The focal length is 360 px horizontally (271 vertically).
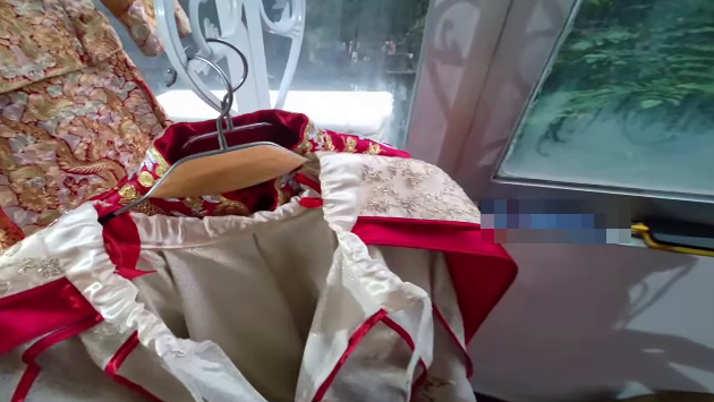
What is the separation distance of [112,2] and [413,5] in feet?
1.372

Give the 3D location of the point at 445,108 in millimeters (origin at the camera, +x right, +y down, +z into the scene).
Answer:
(127, -190, 613)

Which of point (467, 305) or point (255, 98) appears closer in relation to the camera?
point (255, 98)

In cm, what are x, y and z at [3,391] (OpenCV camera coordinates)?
(-24.4, 18.0, 20.5)

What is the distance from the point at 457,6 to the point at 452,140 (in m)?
0.254

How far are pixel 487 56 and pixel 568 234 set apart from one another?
17.18 inches

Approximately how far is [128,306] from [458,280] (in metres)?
0.383

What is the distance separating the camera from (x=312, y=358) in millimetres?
337

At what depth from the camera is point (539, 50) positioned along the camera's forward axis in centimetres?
53.1

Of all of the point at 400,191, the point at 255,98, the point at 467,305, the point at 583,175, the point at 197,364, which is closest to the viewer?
the point at 197,364

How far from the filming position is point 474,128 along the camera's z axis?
2.067 ft

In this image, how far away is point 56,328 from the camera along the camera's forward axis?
7.98 inches

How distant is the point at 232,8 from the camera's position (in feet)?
0.817

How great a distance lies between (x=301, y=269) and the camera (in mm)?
409

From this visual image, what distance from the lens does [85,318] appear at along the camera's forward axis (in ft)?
0.713

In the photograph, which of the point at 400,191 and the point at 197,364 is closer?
the point at 197,364

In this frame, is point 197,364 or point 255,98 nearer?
point 197,364

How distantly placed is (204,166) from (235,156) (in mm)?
25

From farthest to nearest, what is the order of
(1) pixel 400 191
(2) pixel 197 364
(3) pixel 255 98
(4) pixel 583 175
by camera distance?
(4) pixel 583 175 → (1) pixel 400 191 → (3) pixel 255 98 → (2) pixel 197 364

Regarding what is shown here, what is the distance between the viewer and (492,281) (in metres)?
0.462

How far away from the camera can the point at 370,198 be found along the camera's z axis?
0.336 metres

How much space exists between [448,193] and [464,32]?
32.4 cm

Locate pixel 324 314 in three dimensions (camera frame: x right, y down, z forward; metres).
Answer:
(-0.031, 0.133, 0.331)
